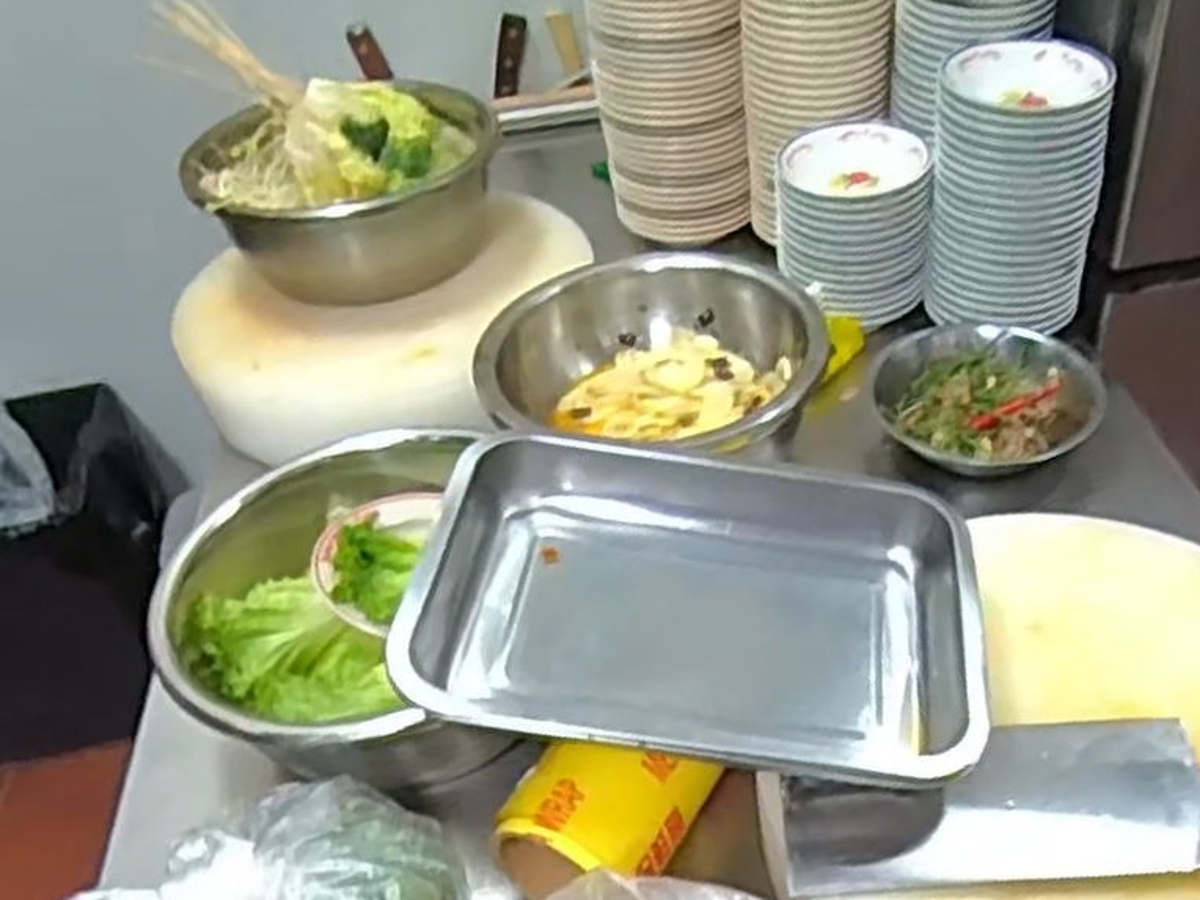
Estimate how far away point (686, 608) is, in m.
0.620
